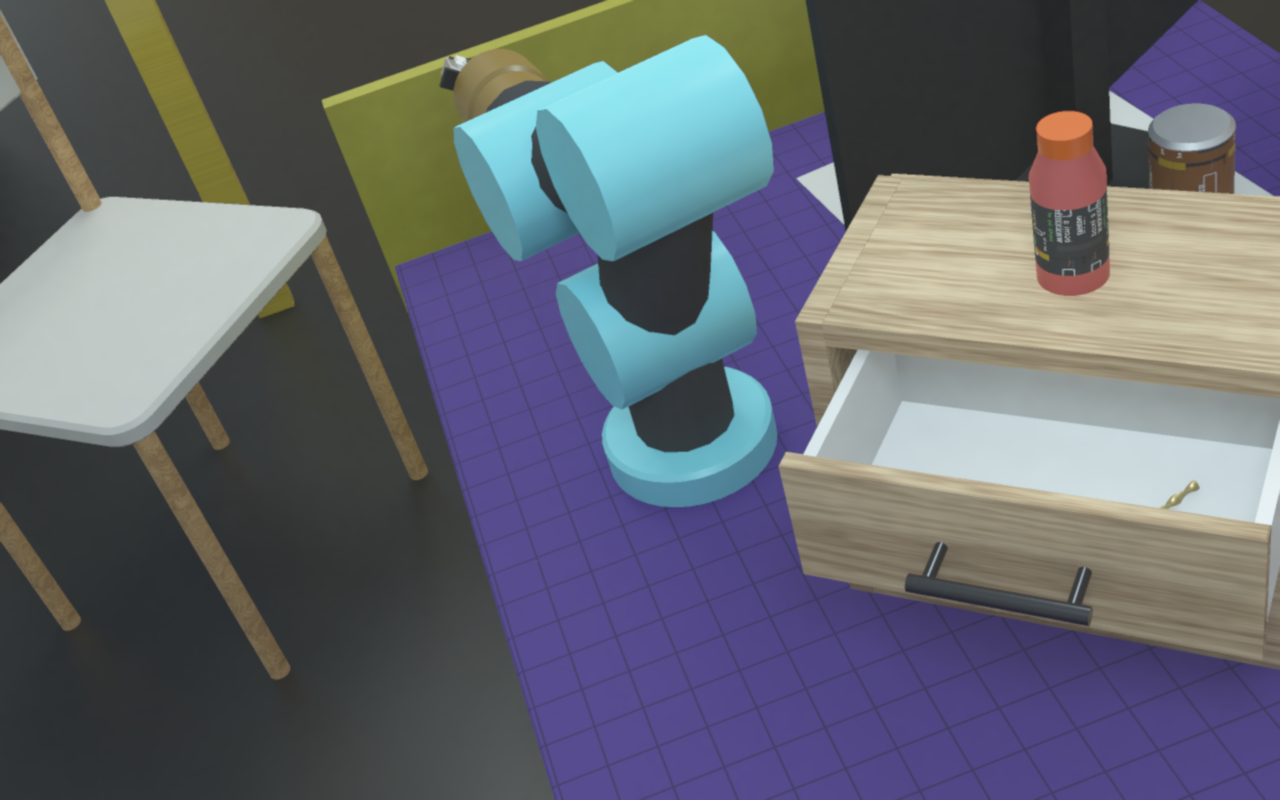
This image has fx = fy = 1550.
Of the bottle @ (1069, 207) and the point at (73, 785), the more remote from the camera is the point at (73, 785).
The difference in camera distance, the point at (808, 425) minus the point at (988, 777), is 28.4 centimetres.
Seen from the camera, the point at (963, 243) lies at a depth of 97.7 centimetres.
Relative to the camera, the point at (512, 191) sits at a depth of 105.6 centimetres.
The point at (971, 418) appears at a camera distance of 101.8 centimetres.
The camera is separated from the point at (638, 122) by 93.6 centimetres.
